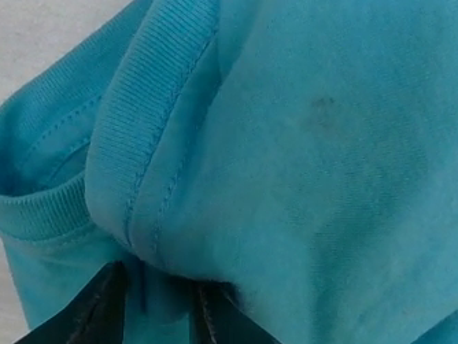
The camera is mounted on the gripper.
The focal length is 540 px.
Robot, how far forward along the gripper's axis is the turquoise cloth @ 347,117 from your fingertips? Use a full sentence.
Along where the gripper points, the separation between its tips and the turquoise cloth @ 347,117 is 1.1 cm.
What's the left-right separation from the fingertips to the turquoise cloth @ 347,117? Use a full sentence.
Measured sideways from the fingers, the position of the turquoise cloth @ 347,117 is 4.5 cm to the right.
